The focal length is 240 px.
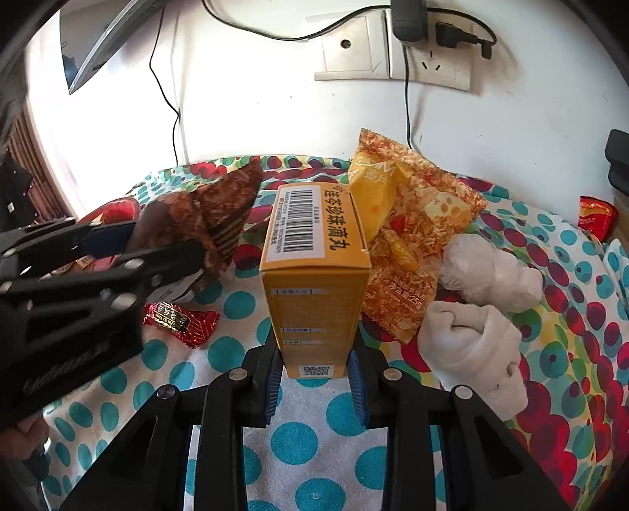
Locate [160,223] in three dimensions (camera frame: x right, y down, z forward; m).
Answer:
(-0.080, -0.023, 0.107)

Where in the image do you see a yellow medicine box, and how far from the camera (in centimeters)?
(314, 271), 6.1 centimeters

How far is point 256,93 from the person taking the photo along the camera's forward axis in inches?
9.77

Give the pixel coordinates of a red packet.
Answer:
(595, 215)

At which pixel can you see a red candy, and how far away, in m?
[180,320], 0.140 m

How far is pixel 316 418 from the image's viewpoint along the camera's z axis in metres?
0.109

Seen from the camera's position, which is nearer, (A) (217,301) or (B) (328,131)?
(A) (217,301)

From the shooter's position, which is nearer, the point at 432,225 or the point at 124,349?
the point at 124,349

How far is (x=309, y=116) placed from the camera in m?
0.254

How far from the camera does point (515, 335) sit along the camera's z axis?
0.085m

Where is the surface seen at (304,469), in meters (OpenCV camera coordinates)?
(-0.005, 0.101, 0.089)

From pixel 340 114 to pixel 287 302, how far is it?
0.256m

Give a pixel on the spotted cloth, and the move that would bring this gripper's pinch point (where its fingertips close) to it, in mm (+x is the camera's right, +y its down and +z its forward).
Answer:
(295, 436), offset (-11, 51, -27)

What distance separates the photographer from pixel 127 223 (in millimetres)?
111

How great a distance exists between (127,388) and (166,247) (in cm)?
12.0

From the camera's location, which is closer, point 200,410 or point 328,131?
point 200,410

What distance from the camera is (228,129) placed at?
30.3 cm

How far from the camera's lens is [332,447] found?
0.097 meters

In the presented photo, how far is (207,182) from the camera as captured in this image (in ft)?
1.052

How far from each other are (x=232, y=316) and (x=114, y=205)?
1.039 ft

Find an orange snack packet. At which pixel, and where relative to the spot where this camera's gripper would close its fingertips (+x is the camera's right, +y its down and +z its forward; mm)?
(408, 236), offset (62, -57, 22)

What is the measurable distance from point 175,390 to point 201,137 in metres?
0.395
